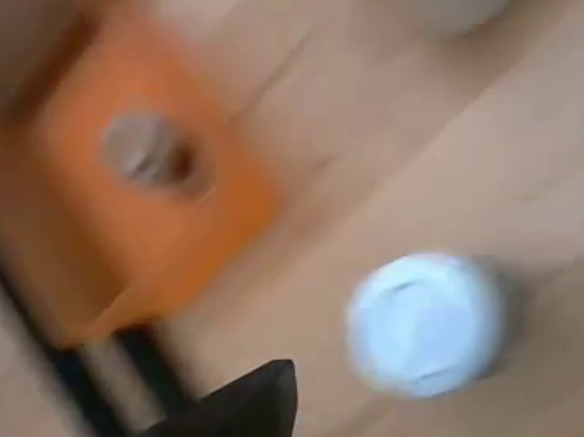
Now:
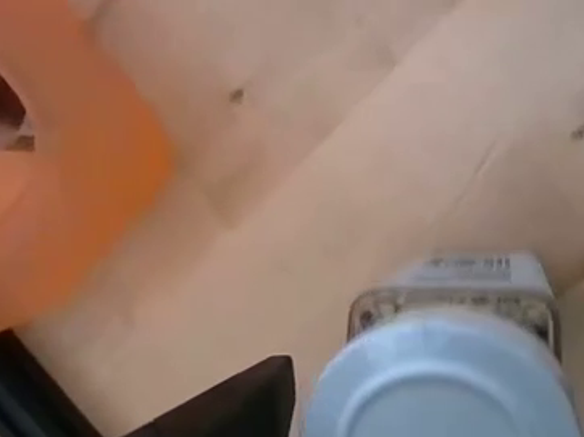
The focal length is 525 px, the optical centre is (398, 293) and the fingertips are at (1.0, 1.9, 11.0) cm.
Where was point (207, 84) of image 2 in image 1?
[305, 156]
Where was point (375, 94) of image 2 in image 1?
[412, 165]
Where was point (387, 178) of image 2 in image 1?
[416, 220]
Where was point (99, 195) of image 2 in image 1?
[230, 224]
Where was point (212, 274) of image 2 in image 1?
[291, 284]
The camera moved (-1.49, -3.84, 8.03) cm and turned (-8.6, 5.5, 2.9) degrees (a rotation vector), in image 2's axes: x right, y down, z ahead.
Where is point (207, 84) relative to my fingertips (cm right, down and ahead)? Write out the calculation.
Match in image 1: (305, 156)
Lens distortion: small
Corrected for the turn = (305, 156) rotated by (8.6, -5.5, -2.9) degrees = (236, 70)
Disparity in x = 236 - 207 = 29 px
Pixels from centre = 236 - 398 = -162 px
Depth = (focal length × move right - pixels from centre × move ahead) / disparity = (525 × (-1.49) - (-162) × 8.03) / 29 = (-782.25 - (-1300.86)) / 29 = 518.61 / 29 = 17.9 cm
Right of the camera = (x - centre x) × depth / focal length = (207 - 398) × 17.9 / 525 = -6.5 cm
Down from the camera = (y - centre y) × depth / focal length = (84 - 293) × 17.9 / 525 = -7.1 cm
From the fingertips = (right, down, depth) - fingertips = (-6.5, -7.1, 17.9) - (1.0, 1.9, 11.0) = (-7.5, -9.0, 6.9) cm
Is that point where the fingertips would close? no
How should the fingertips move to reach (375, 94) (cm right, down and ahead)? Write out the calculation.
Match in image 1: (412, 165)
Lens distortion: small
Corrected for the turn = (412, 165) rotated by (8.6, -5.5, -2.9) degrees = (352, 78)
Disparity in x = 352 - 375 = -23 px
Pixels from centre = 352 - 398 = -46 px
Depth = (focal length × move right - pixels from centre × move ahead) / disparity = (525 × (-1.49) - (-46) × 8.03) / (-23) = (-782.25 - (-369.38)) / (-23) = -412.87 / (-23) = 18.0 cm
Right of the camera = (x - centre x) × depth / focal length = (375 - 398) × 18.0 / 525 = -0.8 cm
Down from the camera = (y - centre y) × depth / focal length = (94 - 293) × 18.0 / 525 = -6.8 cm
From the fingertips = (right, down, depth) - fingertips = (-0.8, -6.8, 18.0) - (1.0, 1.9, 11.0) = (-1.8, -8.7, 7.0) cm
Is that point where the fingertips would close? no
